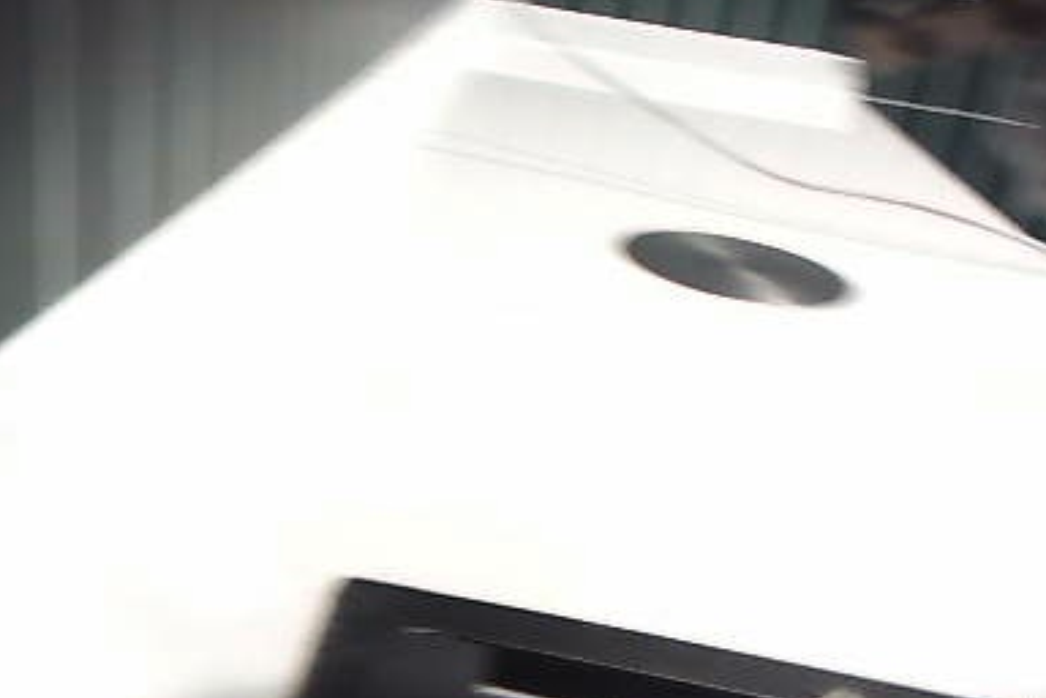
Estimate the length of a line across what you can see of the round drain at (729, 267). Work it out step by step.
True size ≈ 15.8 cm
Edges: (627, 244), (845, 293)
Apparent size = sqrt((845 - 627)^2 + (293 - 244)^2) = 223 px
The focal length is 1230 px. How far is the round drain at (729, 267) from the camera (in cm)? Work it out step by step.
Distance from the camera = focal length * true size / apparent size = 1230 * 15.8 / 223 = 87.1 cm
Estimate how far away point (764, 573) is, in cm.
47.6
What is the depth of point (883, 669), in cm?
42.8
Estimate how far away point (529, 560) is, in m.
0.457
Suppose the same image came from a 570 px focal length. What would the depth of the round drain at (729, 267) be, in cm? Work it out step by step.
Distance from the camera = focal length * true size / apparent size = 570 * 15.8 / 223 = 40.4 cm
